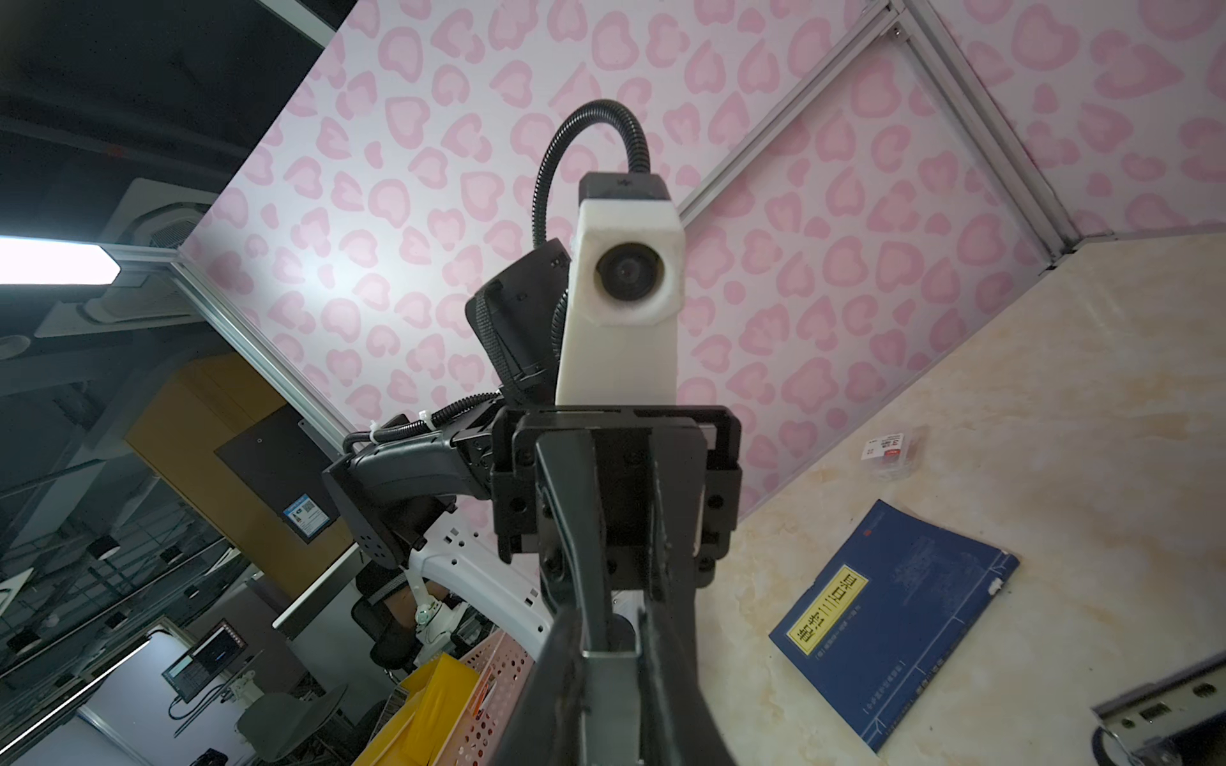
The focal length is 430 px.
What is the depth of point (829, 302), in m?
0.68
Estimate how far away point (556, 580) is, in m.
0.15
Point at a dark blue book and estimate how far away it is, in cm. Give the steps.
Location: (870, 631)
Edge pixels: (822, 694), (946, 530)
Span in pixels = √((946 − 822)² + (694 − 530)²) = 206 px
True span ≈ 18.2 cm
Depth = focal length × true span / span in pixels = 430 × 18.2 / 206 = 38.0 cm
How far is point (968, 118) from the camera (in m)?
0.59
